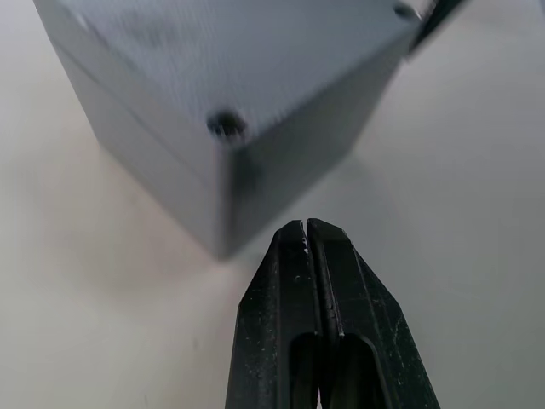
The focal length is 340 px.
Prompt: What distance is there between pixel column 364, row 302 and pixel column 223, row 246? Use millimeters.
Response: Just about 58 mm.

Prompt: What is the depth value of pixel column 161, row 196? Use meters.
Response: The camera is 0.120 m from pixel column 161, row 196.

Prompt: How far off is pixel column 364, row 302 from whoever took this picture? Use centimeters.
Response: Around 6.1 cm.

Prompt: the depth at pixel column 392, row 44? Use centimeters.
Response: It's 9.2 cm away.

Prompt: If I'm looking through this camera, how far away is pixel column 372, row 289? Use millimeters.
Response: 64 mm or so.

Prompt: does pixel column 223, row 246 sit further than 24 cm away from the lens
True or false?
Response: false

